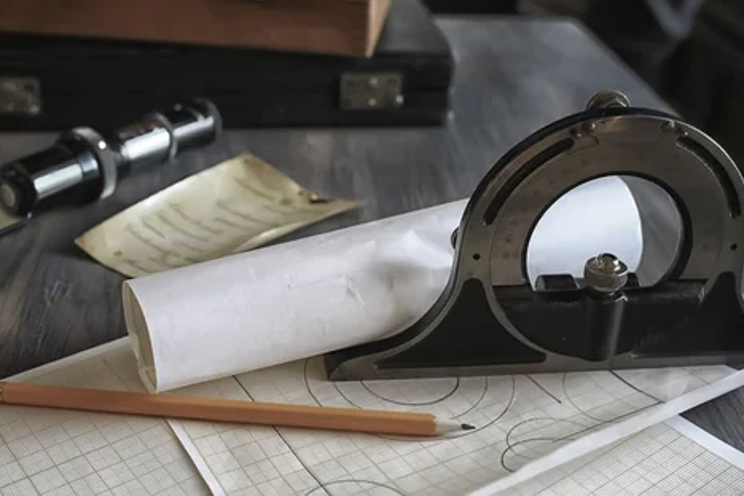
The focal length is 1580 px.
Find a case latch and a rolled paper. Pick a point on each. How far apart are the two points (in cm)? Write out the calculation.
Case latch: at (372, 91), depth ≈ 82.3 cm
Rolled paper: at (343, 287), depth ≈ 60.3 cm
Difference in the image plane ≈ 9.0 cm
Depth difference = 82.3 - 60.3 = 22.0 cm
Total distance = sqrt(difference in the image plane^2 + depth difference^2) = sqrt(9.0^2 + 22.0^2) = 23.8 cm
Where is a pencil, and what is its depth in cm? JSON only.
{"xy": [211, 407], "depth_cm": 58.4}
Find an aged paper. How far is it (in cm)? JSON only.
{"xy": [207, 217], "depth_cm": 72.3}
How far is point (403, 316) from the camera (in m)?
0.607
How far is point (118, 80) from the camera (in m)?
0.819
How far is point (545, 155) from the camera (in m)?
0.583
